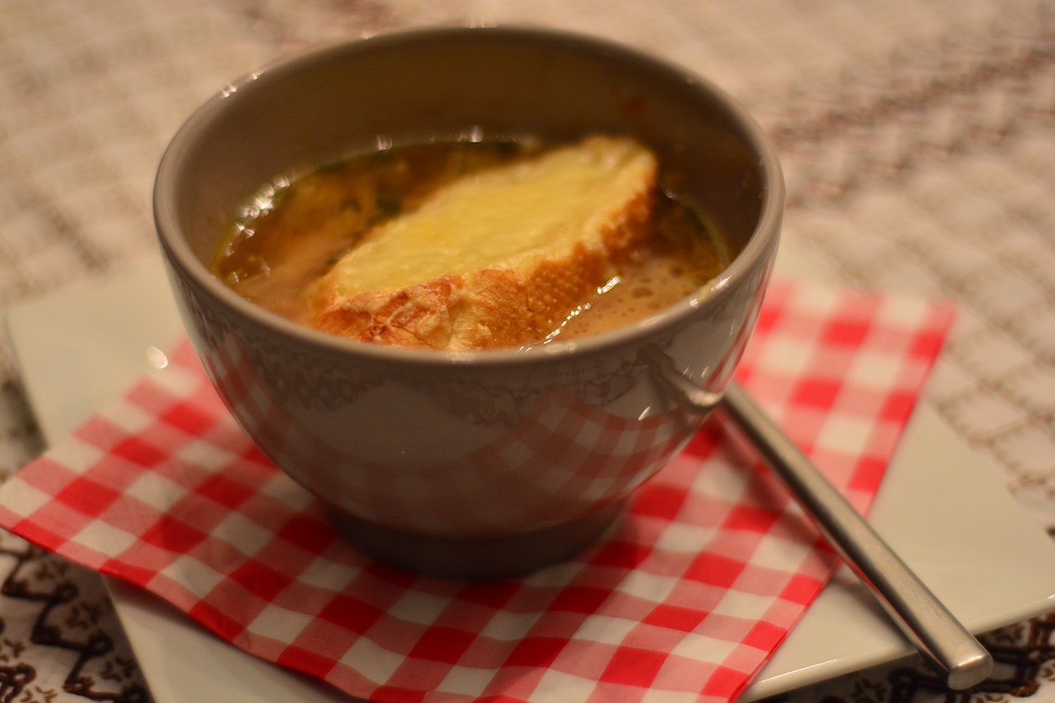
What's the z-distance of the metal spoon from the camera?
(A) 58.0 cm
(B) 16.2 cm
(C) 30.7 cm

C

